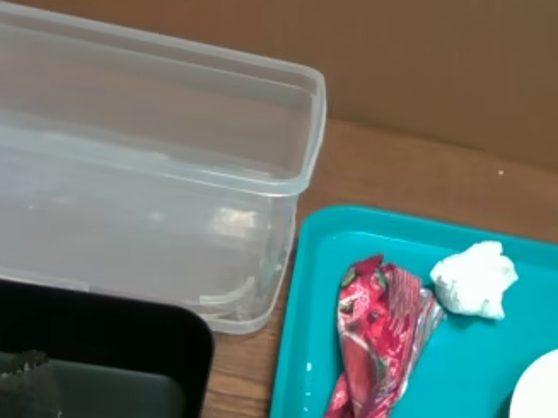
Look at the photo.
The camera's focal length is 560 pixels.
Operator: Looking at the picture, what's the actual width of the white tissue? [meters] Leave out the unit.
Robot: 0.054
